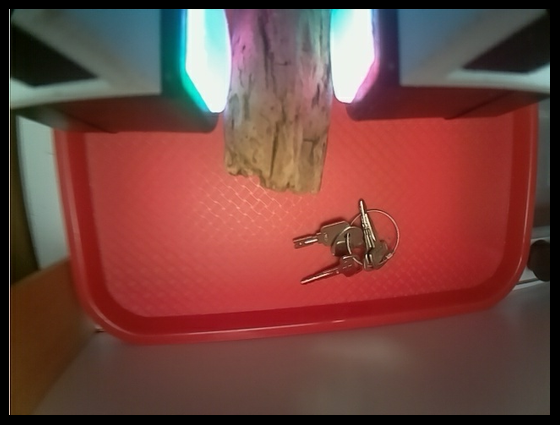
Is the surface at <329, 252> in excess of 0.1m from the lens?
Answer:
yes
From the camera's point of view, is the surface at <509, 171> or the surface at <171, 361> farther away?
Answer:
the surface at <509, 171>
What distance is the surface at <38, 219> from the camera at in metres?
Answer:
0.223m
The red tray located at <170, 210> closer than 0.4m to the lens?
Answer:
yes
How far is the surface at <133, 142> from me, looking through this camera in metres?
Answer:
0.219m
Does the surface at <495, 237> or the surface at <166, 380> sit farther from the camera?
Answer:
the surface at <495, 237>
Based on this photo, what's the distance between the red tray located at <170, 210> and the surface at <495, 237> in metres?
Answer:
0.310m
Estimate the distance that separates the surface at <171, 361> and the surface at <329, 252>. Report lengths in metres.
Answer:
0.159m
